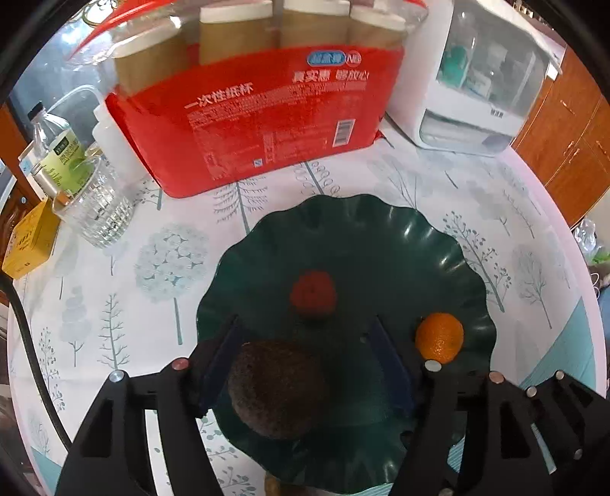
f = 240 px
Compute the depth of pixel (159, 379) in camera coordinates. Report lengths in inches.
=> About 2.5 inches from the camera.
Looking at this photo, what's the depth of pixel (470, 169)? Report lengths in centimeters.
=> It's roughly 27.6 centimeters from the lens.
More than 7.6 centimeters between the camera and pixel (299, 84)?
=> yep
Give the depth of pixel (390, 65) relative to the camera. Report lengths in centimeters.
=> Maybe 15.9 centimeters.
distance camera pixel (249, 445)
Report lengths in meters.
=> Roughly 0.116 meters.
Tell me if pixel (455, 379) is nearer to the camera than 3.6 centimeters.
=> nope
